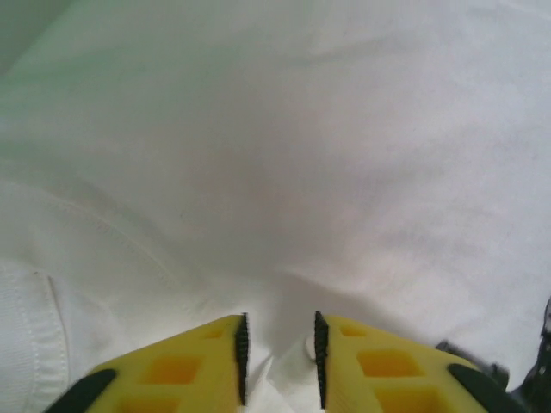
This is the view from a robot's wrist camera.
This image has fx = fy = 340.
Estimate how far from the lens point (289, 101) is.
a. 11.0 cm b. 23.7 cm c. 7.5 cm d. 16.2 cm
a
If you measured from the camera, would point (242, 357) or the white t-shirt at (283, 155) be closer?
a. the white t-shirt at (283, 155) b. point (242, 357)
b
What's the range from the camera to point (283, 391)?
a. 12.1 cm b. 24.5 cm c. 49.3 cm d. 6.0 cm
a
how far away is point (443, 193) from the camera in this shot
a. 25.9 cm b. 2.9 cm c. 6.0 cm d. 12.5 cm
d
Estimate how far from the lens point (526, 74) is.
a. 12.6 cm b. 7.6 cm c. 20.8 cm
a
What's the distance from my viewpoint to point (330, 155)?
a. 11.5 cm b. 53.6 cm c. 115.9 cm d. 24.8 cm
a
